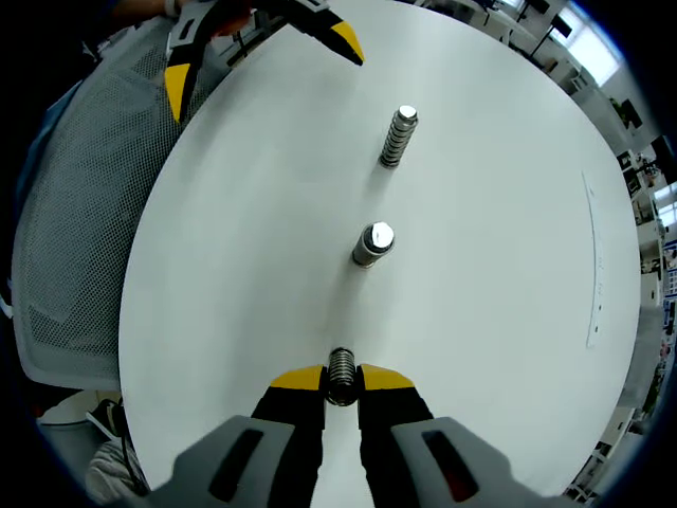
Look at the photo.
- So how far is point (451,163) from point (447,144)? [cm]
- 2.3 centimetres
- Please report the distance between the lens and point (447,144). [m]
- 0.173 metres
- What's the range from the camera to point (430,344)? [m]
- 0.149 metres
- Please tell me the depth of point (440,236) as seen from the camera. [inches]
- 6.3 inches
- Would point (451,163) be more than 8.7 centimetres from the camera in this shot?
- yep
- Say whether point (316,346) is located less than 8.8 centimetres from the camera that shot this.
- nope
